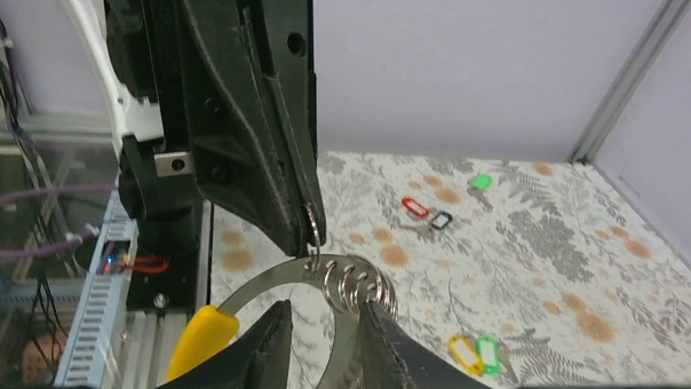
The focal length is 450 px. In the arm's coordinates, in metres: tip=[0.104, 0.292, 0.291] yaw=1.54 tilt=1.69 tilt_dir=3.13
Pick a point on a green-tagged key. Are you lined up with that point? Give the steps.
Green-tagged key: at (486, 343)
Going straight down, the gripper lands: below the image
Error right in the image ≈ 0.219 m
Error up in the image ≈ 0.206 m
Image right, in the arm's axes = (cos(yaw), sin(yaw)) = (cos(1.54), sin(1.54)) = (0.031, 1.000)
Image up, in the arm's axes = (-sin(yaw), cos(yaw)) = (-1.000, 0.031)
Move = error right · image right + error up · image up = 0.219 · (0.031, 1.000) + 0.206 · (-1.000, 0.031) = (-0.199, 0.225) m
Goal = tip + move = (0.104, 0.292) + (-0.199, 0.225) = (-0.095, 0.517) m
Length of the move = √((-0.199)² + 0.225²) = 0.300 m
Lined up (within 0.02 m)? 0.300 ≥ 0.02, so no
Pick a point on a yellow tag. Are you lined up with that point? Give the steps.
Yellow tag: at (460, 347)
Going straight down, the gripper lands: below the image
Error right in the image ≈ 0.185 m
Error up in the image ≈ 0.197 m
Image right, in the arm's axes = (cos(yaw), sin(yaw)) = (cos(1.54), sin(1.54)) = (0.031, 1.000)
Image up, in the arm's axes = (-sin(yaw), cos(yaw)) = (-1.000, 0.031)
Move = error right · image right + error up · image up = 0.185 · (0.031, 1.000) + 0.197 · (-1.000, 0.031) = (-0.191, 0.191) m
Goal = tip + move = (0.104, 0.292) + (-0.191, 0.191) = (-0.087, 0.483) m
Length of the move = √((-0.191)² + 0.191²) = 0.270 m
Lined up (within 0.02 m)? 0.270 ≥ 0.02, so no
